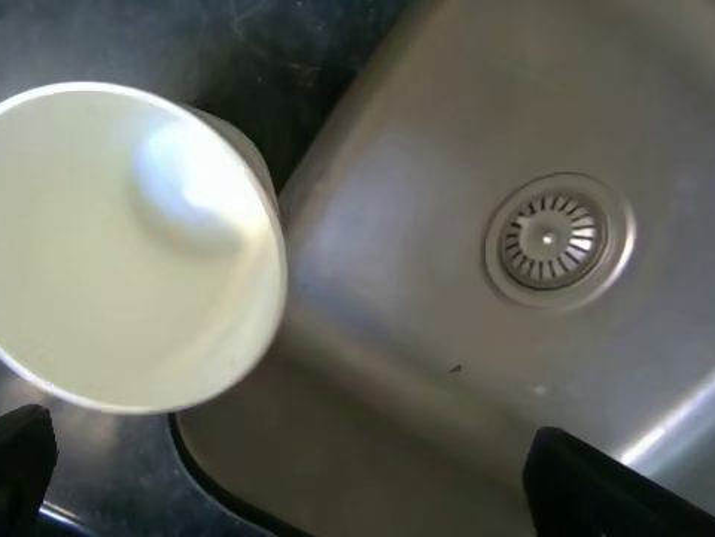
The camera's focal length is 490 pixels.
Operator: The drain @ <562, 233>: nearer than 7 inches to the end effector's fingertips?
(A) No
(B) Yes
Robot: A
